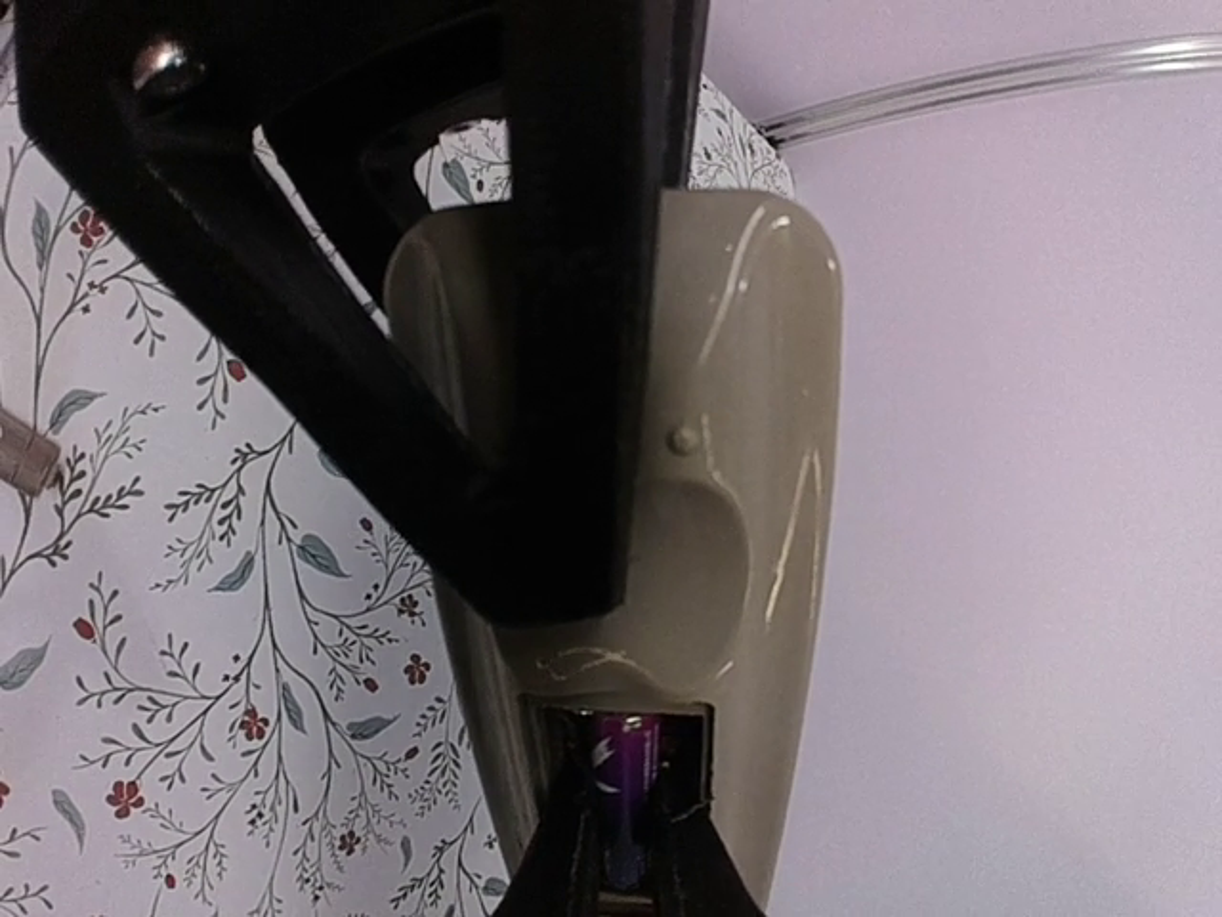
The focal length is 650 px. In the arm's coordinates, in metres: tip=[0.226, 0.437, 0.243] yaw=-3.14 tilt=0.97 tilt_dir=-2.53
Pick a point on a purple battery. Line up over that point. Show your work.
Purple battery: at (629, 774)
Going straight down, the gripper lands at: (622, 787)
Gap right in the picture: about -0.011 m
Gap up in the picture: about 0.009 m
Picture right, in the arm's axes = (cos(yaw), sin(yaw)) = (cos(-3.14), sin(-3.14)) = (-1.000, -0.002)
Picture up, in the arm's axes = (-sin(yaw), cos(yaw)) = (0.002, -1.000)
Move = gap right * picture right + gap up * picture up = -0.011 * (-1.000, -0.002) + 0.009 * (0.002, -1.000) = (0.011, -0.009) m
Target = tip + move = (0.226, 0.437) + (0.011, -0.009) = (0.237, 0.428) m
Length of the move = sqrt(0.011^2 + (-0.009)^2) = 0.014 m
Lined up before moving (within 0.02 m)? 0.014 < 0.02, so yes
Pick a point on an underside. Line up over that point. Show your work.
Underside: at (753, 421)
Going straight down, the gripper lands at: (622, 787)
Gap right in the picture: about -0.018 m, ignoring height (the point only appears right of the landing spot because of the viewpoint)
Gap up in the picture: about 0.053 m
Picture right, in the arm's axes = (cos(yaw), sin(yaw)) = (cos(-3.14), sin(-3.14)) = (-1.000, -0.002)
Picture up, in the arm's axes = (-sin(yaw), cos(yaw)) = (0.002, -1.000)
Move = gap right * picture right + gap up * picture up = -0.018 * (-1.000, -0.002) + 0.053 * (0.002, -1.000) = (0.018, -0.053) m
Target = tip + move = (0.226, 0.437) + (0.018, -0.053) = (0.244, 0.384) m
Length of the move = sqrt(0.018^2 + (-0.053)^2) = 0.056 m
Lined up before moving (within 0.02 m)? 0.056 >= 0.02, so no
